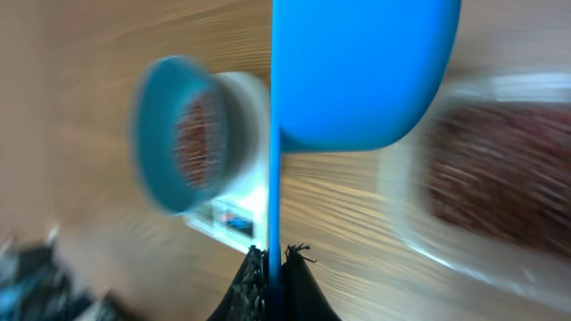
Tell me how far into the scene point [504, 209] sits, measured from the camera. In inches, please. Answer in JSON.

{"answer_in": 7.9}

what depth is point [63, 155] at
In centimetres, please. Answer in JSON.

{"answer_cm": 83.1}

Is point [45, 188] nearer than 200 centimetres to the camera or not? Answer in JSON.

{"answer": true}

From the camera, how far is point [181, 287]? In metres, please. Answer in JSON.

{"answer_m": 0.487}

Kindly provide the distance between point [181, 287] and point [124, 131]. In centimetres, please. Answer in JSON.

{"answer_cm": 33.2}

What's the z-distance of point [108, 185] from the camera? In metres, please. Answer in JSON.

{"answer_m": 0.651}

